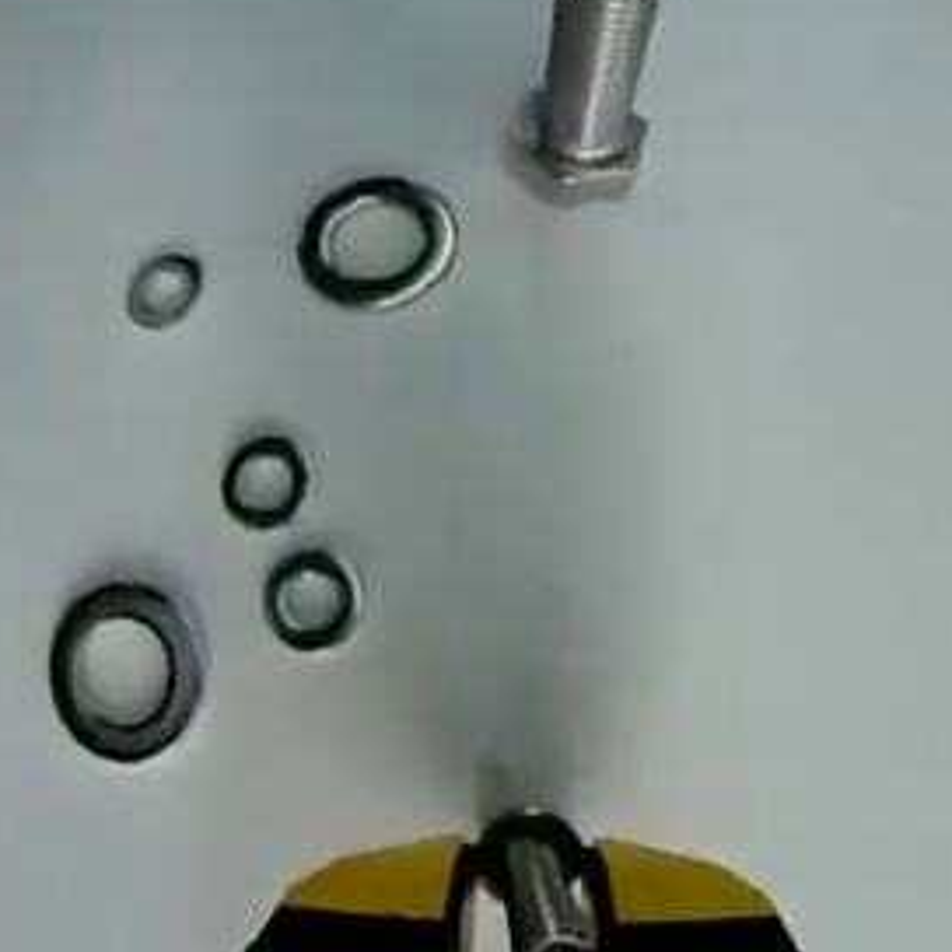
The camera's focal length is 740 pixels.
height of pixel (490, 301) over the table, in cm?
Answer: Its height is 0.0 centimetres.
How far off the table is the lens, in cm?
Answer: It's 13.7 centimetres up.
